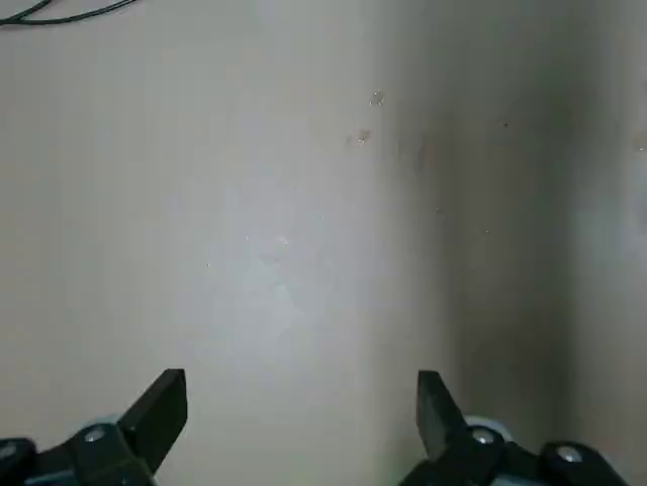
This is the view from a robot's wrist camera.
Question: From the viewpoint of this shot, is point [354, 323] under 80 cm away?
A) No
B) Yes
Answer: B) Yes

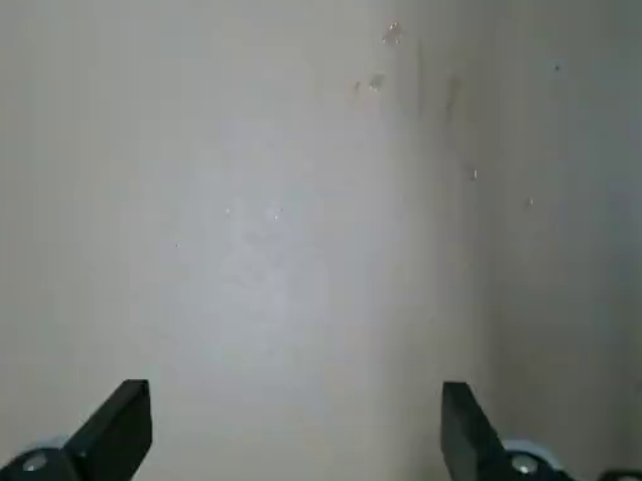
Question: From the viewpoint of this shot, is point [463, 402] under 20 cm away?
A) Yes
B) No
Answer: A) Yes

